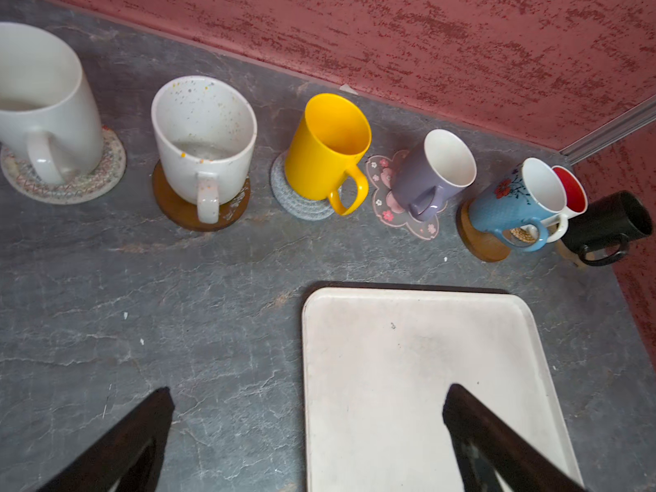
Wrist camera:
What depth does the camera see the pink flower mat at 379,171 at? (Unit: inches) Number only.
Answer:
17.9
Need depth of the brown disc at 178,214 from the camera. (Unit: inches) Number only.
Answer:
11.6
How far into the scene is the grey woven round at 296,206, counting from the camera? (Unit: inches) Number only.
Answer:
14.4
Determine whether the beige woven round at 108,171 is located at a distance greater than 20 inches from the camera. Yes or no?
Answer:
no
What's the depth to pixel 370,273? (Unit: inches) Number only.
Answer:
15.1
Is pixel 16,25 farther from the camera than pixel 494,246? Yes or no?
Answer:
no
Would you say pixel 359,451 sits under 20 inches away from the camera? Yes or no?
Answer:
yes
